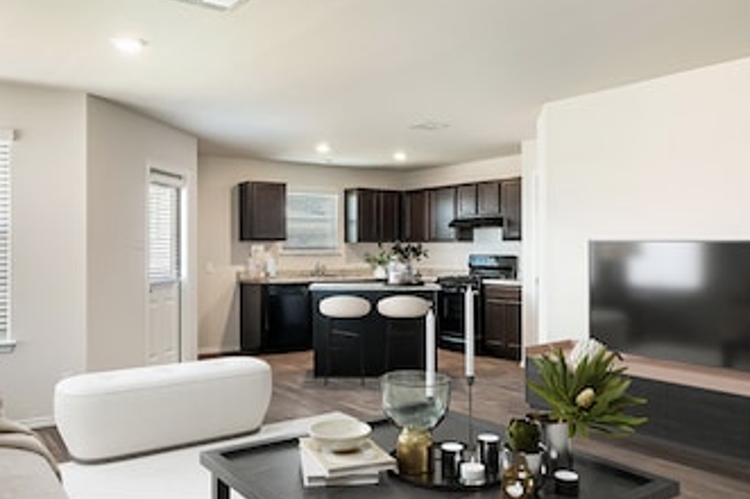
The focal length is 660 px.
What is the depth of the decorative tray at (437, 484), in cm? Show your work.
Edges: (387, 477), (498, 487)
Real size: about 36.3 cm
Size in pixels = sqrt((498 - 387)^2 + (487 - 477)^2) = 111 px
Distance = focal length * real size / size in pixels = 660 * 36.3 / 111 = 215.8 cm
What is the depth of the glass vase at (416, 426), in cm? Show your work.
Edges: (416, 370), (416, 479)
Real size: about 37.0 cm
Size in pixels = 479 - 370 = 109 px
Distance = focal length * real size / size in pixels = 660 * 37.0 / 109 = 224.0 cm
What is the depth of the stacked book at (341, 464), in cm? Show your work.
Edges: (299, 461), (395, 461)
Real size: about 31.5 cm
Size in pixels = 395 - 299 = 96 px
Distance = focal length * real size / size in pixels = 660 * 31.5 / 96 = 216.6 cm
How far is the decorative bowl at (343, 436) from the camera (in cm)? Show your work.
Edges: (308, 434), (370, 434)
Real size: about 21.4 cm
Size in pixels = 370 - 308 = 62 px
Distance = focal length * real size / size in pixels = 660 * 21.4 / 62 = 227.8 cm
